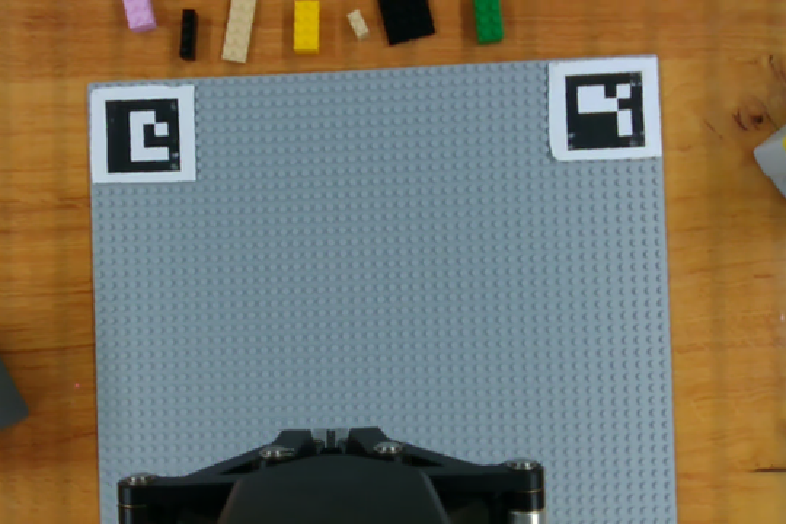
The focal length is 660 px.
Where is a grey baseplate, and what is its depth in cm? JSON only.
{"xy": [396, 275], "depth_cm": 44.1}
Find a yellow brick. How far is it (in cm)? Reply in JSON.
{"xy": [312, 44], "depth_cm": 43.8}
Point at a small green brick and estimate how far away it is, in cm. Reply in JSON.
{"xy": [491, 31], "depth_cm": 43.4}
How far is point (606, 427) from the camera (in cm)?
43.1
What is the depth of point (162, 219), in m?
0.451
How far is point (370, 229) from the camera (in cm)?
44.3
